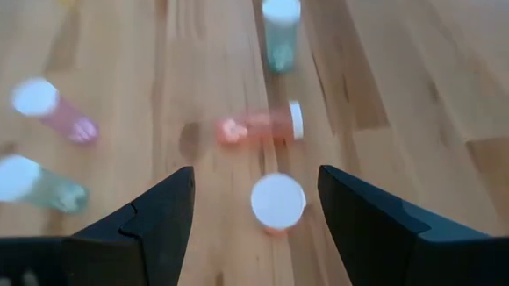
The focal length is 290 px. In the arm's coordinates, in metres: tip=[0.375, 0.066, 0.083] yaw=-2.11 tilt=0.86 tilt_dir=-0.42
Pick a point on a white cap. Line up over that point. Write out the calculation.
White cap: pixel (278, 203)
Where the gripper would land: (265, 200)
Error right in the picture: about 0.006 m
Error up in the picture: about -0.001 m
Picture right, in the arm's axes = (cos(yaw), sin(yaw)) = (cos(-2.11), sin(-2.11)) = (-0.513, -0.858)
Picture up, in the arm's axes = (-sin(yaw), cos(yaw)) = (0.858, -0.513)
Move = error right * picture right + error up * picture up = 0.006 * (-0.513, -0.858) + (-0.001) * (0.858, -0.513) = (-0.004, -0.005) m
Target = tip + move = (0.375, 0.066) + (-0.004, -0.005) = (0.371, 0.061) m
Length of the move = sqrt((-0.004)^2 + (-0.005)^2) = 0.006 m
Lined up already (within 0.02 m)? 0.006 < 0.02, so yes
